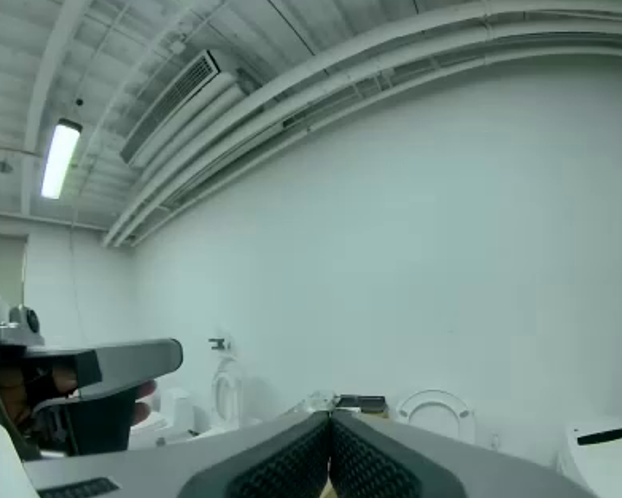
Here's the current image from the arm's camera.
The distance from the camera to the point at (x=425, y=89) is 1.49 m.
Along the camera's viewing axis, the point at (x=196, y=381) is 2.11 m out.
The camera sees the point at (x=231, y=288) at a depth of 2.06 m.
The point at (x=266, y=416) sits 1.58 m from the camera.
The distance between the camera and the point at (x=411, y=404) comes out to 0.93 m.
The point at (x=325, y=344) lies at roughly 1.46 m from the camera.
The z-distance from the camera to the point at (x=198, y=81) is 1.45 m.
From the point at (x=196, y=381) to the point at (x=425, y=89) it is 3.23 m.
